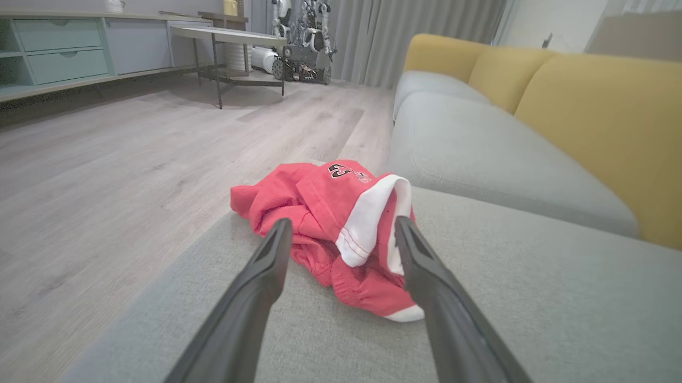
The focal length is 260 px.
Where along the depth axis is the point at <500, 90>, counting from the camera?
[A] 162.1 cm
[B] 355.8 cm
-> [A] 162.1 cm
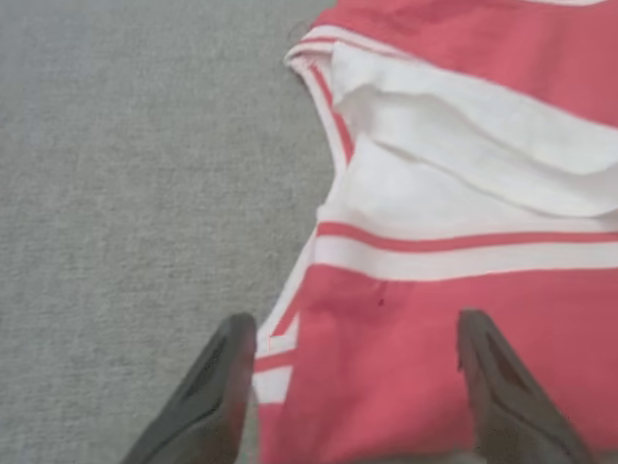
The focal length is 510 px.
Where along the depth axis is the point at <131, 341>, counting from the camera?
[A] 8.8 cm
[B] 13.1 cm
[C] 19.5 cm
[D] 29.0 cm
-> [B] 13.1 cm
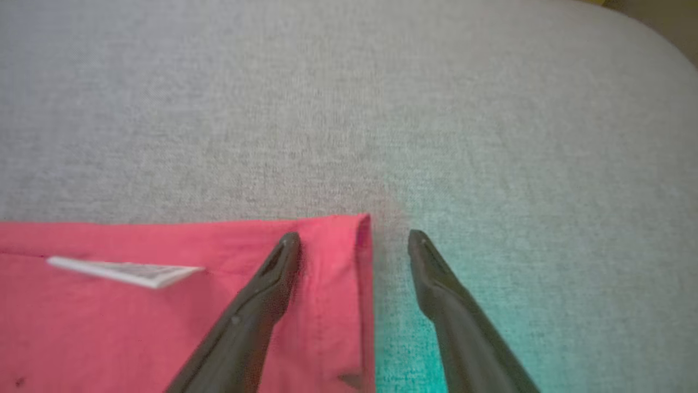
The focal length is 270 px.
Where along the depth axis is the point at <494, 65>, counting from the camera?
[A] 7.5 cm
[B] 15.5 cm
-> [B] 15.5 cm
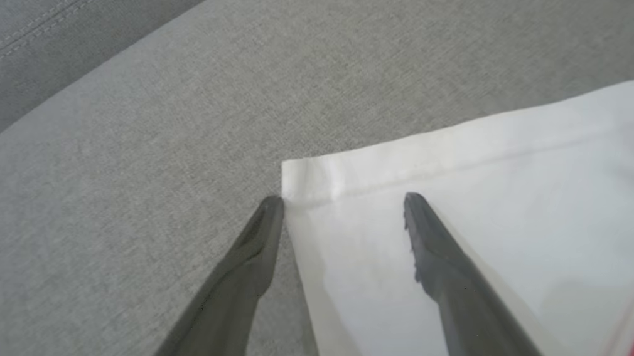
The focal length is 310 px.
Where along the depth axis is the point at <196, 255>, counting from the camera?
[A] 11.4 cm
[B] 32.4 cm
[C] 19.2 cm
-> [A] 11.4 cm
